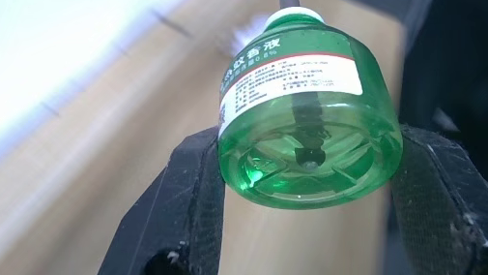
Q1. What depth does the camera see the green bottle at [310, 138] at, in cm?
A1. It's about 8.0 cm away.

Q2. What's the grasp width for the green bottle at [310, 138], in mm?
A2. My estimate is 46 mm.

